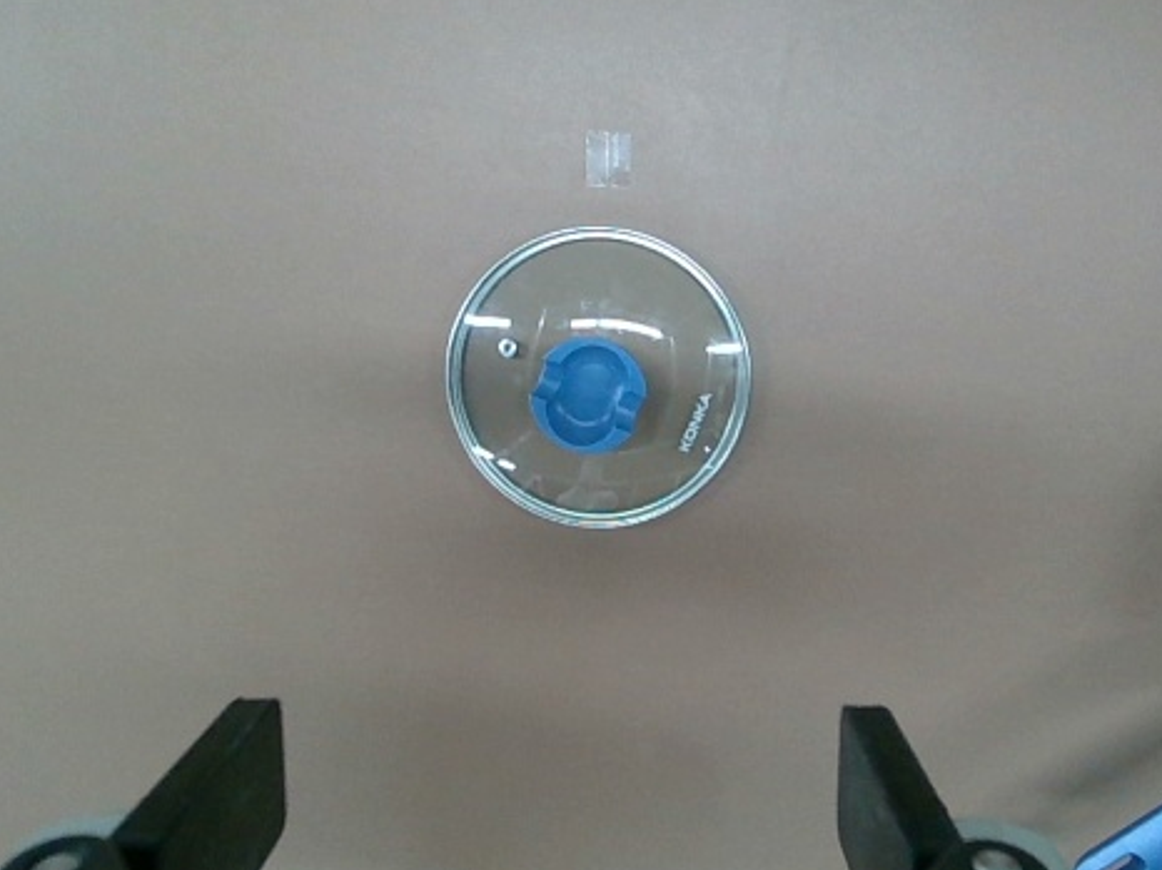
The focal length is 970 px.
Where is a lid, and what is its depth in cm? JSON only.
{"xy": [597, 382], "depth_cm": 50.0}
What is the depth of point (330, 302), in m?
0.55
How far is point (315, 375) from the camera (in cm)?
55.9
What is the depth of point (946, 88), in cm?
51.9
